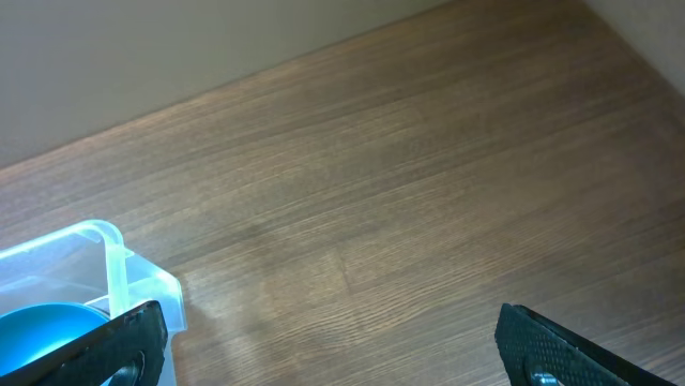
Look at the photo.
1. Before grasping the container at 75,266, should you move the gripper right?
no
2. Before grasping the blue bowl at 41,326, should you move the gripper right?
no
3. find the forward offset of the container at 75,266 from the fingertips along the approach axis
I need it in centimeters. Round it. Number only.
19
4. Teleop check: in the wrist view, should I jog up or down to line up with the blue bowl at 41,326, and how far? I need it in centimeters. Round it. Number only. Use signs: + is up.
-18
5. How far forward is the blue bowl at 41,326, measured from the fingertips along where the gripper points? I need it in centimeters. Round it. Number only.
17
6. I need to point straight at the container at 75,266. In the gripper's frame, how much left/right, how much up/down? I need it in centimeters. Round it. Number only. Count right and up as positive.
(-24, -12)
